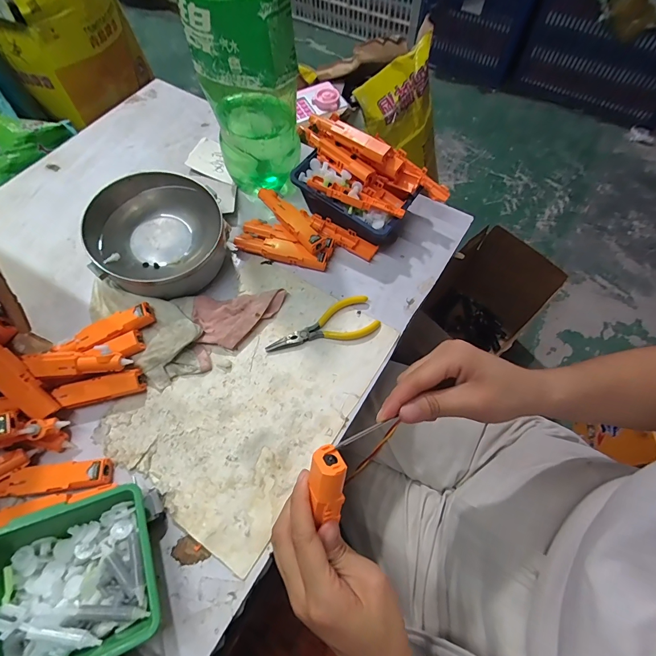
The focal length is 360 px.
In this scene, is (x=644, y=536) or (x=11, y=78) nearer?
(x=644, y=536)

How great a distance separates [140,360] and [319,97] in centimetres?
58.4

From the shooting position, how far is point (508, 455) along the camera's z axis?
1.350 ft

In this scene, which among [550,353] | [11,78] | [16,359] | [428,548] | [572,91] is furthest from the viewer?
[572,91]

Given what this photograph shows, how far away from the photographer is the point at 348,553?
0.24m

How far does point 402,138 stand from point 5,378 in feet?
1.98

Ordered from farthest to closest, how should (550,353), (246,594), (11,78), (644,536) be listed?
(550,353), (11,78), (246,594), (644,536)

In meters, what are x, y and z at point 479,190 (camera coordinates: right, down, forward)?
(0.583, -0.529, 1.368)

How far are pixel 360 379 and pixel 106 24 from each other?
40.55 inches

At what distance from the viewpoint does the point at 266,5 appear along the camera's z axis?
0.31 m

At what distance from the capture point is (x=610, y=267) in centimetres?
118.7

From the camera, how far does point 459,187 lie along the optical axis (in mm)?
1377

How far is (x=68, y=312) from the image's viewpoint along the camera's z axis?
1.365 feet

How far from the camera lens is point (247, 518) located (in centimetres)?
31.9

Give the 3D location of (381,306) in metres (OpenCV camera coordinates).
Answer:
(0.063, -0.026, 0.423)

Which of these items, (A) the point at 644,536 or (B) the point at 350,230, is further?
(B) the point at 350,230

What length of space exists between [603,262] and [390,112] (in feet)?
3.50

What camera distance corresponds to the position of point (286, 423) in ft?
1.18

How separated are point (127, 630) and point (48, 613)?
5.7 cm

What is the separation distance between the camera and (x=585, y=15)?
118.6 centimetres

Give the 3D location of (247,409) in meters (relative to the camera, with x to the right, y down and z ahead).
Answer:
(-0.083, 0.084, 0.366)

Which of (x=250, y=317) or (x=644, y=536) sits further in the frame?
(x=250, y=317)

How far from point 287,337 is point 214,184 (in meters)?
0.27
